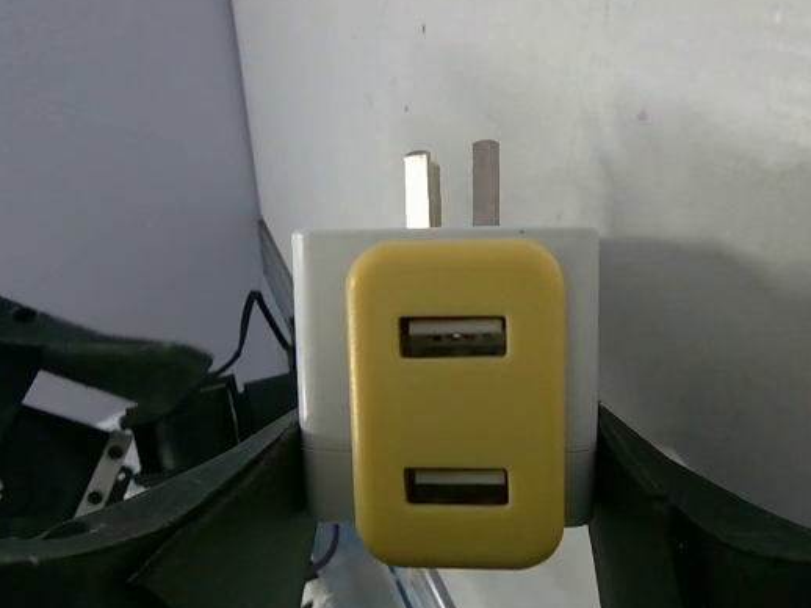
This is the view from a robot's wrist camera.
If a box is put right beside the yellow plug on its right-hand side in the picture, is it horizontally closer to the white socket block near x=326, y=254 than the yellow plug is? no
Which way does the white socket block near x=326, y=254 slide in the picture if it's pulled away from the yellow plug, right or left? left
